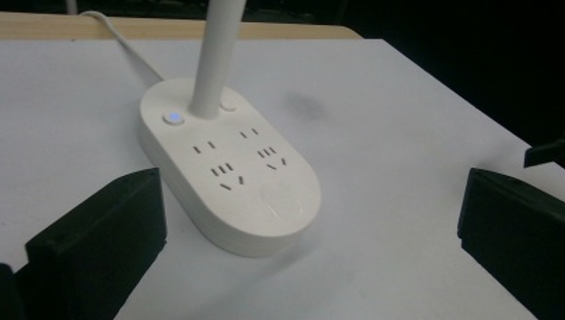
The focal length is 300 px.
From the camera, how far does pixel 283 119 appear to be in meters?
0.343

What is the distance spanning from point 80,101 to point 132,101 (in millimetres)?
40

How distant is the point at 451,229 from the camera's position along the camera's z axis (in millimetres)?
311

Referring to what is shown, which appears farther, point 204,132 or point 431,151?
point 431,151

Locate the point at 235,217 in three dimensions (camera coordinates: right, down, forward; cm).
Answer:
(-3.0, 3.7, 19.7)

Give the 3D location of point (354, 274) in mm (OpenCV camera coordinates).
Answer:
(57, 90, 237)

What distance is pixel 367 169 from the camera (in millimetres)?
332

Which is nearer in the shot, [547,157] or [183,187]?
[183,187]

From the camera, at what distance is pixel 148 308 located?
17.6cm

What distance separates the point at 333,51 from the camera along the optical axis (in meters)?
0.529

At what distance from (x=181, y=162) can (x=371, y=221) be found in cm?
17.7

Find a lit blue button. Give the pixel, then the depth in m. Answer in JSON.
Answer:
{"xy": [174, 118], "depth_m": 0.235}

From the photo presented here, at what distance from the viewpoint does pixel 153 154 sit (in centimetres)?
23.2

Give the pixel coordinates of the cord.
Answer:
(112, 28)

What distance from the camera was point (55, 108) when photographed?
0.246m

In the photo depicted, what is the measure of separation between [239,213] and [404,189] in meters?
0.208

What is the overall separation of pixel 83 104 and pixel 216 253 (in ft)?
0.573

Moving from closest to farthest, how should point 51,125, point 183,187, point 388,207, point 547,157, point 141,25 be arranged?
1. point 183,187
2. point 51,125
3. point 388,207
4. point 547,157
5. point 141,25

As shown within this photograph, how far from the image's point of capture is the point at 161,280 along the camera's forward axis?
18.8 cm
